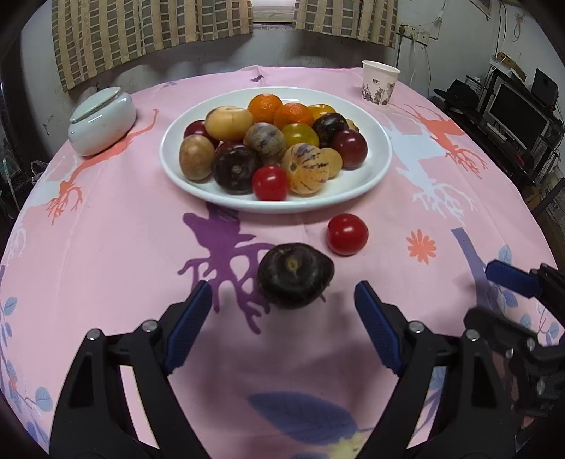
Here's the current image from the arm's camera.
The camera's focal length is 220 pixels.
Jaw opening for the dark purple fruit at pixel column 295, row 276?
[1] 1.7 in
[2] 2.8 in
1
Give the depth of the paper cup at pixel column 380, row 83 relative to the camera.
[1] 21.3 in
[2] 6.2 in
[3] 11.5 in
3
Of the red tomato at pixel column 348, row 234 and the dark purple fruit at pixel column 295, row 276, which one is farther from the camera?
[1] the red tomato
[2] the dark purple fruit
1
